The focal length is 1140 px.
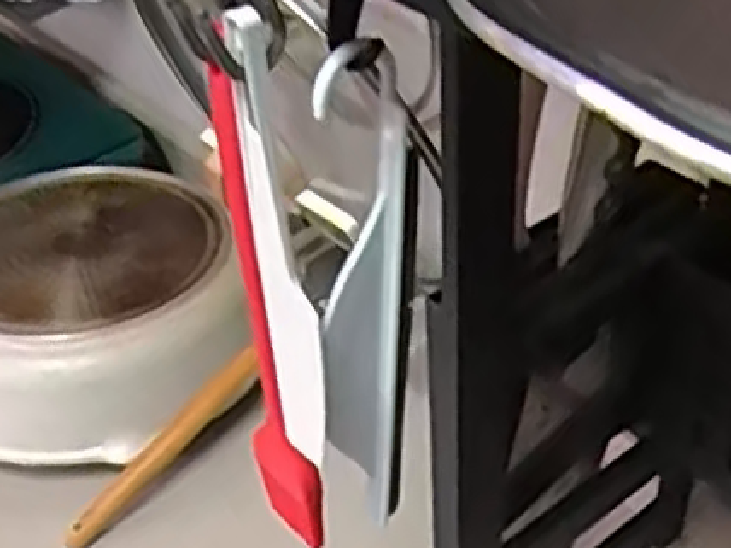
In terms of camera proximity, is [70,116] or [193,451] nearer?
[193,451]

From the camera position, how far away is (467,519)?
0.546m

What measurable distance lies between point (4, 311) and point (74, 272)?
56 mm

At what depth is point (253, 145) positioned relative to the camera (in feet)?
0.982

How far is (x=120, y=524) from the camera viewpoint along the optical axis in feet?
2.497

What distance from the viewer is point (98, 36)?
3.462 feet

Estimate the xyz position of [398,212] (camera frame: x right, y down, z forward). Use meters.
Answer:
(0.010, -0.018, 0.338)

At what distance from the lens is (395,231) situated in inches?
13.47

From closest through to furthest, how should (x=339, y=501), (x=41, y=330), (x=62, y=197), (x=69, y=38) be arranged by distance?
(x=339, y=501) → (x=41, y=330) → (x=62, y=197) → (x=69, y=38)

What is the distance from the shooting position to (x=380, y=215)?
33.4 cm

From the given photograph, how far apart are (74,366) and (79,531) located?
0.108m

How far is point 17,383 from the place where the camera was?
2.458 ft

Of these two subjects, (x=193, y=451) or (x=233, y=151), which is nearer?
(x=233, y=151)

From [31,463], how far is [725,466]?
44.8 centimetres

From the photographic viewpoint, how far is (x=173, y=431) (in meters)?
0.760

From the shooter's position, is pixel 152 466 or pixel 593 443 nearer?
pixel 593 443

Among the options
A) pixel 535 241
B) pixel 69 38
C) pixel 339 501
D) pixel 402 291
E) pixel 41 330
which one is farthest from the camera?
pixel 69 38

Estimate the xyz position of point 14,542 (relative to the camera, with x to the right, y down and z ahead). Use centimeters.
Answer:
(-23.1, 17.7, 74.4)

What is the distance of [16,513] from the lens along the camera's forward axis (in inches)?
29.52

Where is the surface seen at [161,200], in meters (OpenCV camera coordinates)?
(-0.153, -0.055, 0.847)

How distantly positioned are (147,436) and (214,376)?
6.0 cm

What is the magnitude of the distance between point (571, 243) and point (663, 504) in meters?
0.244

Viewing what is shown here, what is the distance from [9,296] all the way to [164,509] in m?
0.183
